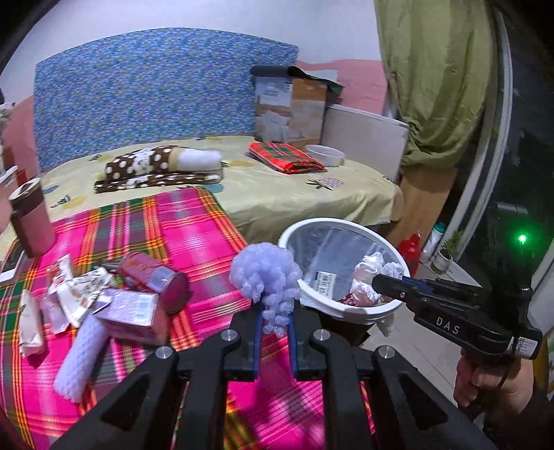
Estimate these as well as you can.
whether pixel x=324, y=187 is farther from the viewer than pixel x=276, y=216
yes
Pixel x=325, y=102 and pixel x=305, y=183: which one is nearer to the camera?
pixel x=305, y=183
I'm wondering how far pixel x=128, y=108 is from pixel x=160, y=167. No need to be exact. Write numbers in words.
seventy-seven centimetres
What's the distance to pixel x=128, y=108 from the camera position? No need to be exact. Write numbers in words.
eighty-nine centimetres
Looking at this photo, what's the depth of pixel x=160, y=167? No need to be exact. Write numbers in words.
sixty-five centimetres
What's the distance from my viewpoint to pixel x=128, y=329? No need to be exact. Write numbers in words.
sixteen centimetres
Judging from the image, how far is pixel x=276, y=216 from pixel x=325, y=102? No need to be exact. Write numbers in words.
one hundred centimetres
